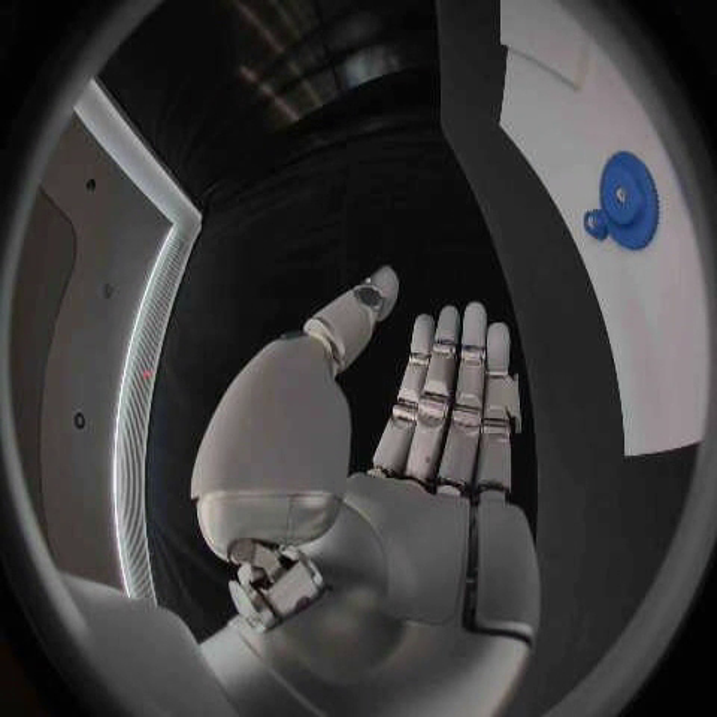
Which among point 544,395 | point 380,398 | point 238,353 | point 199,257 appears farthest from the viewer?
point 199,257

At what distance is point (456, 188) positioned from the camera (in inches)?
25.74

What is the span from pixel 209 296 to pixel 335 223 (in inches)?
29.59

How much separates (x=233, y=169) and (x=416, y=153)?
122.6 centimetres

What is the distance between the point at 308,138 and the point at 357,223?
0.72 metres

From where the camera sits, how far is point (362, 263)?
67.8 centimetres

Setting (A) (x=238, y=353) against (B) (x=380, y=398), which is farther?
(A) (x=238, y=353)

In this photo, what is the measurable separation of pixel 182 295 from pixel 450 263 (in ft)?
5.10

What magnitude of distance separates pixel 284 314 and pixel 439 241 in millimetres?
588

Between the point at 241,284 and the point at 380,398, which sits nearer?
the point at 380,398

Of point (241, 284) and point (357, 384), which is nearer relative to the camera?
point (357, 384)

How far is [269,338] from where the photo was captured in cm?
70.5

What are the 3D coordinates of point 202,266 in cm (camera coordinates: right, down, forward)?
(-102.8, -48.1, 103.0)

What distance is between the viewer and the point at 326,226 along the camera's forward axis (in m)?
0.77

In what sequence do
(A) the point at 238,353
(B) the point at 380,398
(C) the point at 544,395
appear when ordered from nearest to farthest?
(C) the point at 544,395, (B) the point at 380,398, (A) the point at 238,353

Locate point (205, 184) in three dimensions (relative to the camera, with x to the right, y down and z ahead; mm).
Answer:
(-1201, -1078, 1069)

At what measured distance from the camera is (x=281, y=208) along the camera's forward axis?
90.6 centimetres

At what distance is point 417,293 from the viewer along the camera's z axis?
1.952 ft

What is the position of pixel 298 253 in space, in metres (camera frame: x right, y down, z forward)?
(-0.264, -0.353, 0.780)

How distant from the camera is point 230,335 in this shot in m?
0.78

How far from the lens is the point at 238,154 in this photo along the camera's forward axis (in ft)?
3.10

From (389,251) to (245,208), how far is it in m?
1.02

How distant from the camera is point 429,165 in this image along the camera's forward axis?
72.0 centimetres
